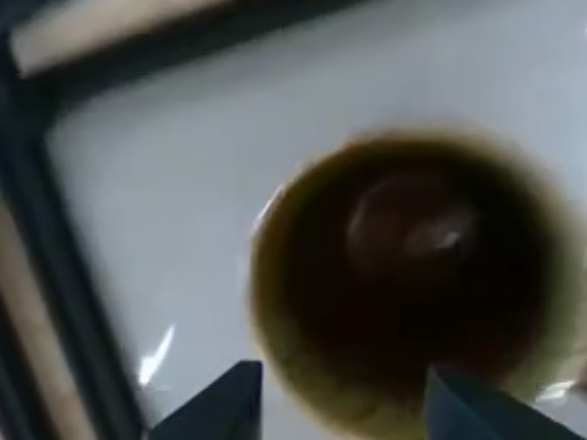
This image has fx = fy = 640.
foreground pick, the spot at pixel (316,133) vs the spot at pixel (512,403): the spot at pixel (512,403)
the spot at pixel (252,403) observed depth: 0.088 metres
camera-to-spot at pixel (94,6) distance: 0.304 metres
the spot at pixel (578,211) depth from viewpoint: 0.289 metres
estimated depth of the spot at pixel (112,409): 0.327 metres
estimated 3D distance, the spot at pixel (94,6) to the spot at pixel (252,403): 0.263 metres
